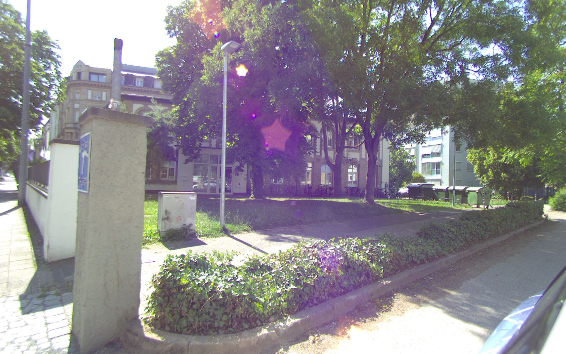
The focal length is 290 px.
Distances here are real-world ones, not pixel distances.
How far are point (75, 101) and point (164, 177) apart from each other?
3424 centimetres

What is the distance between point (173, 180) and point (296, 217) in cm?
1864

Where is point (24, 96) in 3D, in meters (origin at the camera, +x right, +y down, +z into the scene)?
(-19.44, -5.62, 22.28)

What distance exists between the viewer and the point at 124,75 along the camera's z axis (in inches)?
110

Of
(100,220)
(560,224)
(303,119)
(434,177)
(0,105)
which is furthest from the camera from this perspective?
(434,177)

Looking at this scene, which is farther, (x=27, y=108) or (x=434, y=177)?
(x=434, y=177)

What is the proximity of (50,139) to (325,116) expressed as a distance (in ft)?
278

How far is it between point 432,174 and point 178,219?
56.1 metres

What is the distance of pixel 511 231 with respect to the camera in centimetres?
886

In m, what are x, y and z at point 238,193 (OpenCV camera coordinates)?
(-3.41, 1.60, 24.52)

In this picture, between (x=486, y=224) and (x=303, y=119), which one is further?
(x=303, y=119)

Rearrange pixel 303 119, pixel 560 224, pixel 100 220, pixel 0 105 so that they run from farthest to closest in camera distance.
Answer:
pixel 0 105
pixel 303 119
pixel 560 224
pixel 100 220

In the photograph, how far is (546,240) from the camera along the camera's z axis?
834 cm

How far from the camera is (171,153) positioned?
843 inches

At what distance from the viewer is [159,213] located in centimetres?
660

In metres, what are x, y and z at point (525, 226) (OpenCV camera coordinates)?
(8.67, 1.77, 10.29)

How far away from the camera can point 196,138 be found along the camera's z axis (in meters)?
20.7

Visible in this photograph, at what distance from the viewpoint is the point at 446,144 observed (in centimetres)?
5113

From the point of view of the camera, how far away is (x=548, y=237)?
893cm

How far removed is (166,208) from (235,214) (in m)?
3.84

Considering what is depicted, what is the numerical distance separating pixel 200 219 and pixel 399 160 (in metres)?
40.9

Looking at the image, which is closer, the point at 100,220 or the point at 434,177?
the point at 100,220

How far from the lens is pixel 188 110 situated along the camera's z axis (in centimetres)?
2022
